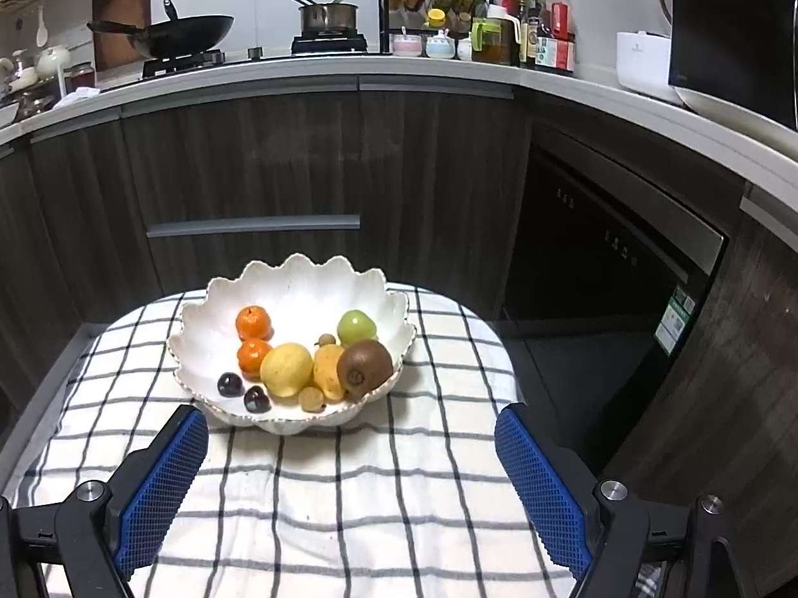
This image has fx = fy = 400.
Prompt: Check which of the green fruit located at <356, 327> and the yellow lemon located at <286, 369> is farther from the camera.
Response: The green fruit.

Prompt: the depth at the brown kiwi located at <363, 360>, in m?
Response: Roughly 0.374 m.

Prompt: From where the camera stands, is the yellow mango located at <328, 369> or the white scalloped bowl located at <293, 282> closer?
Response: The yellow mango.

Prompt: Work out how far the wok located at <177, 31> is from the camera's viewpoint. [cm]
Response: Roughly 81.7 cm.

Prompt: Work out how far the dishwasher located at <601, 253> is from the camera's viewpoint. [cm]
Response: Roughly 55.9 cm.

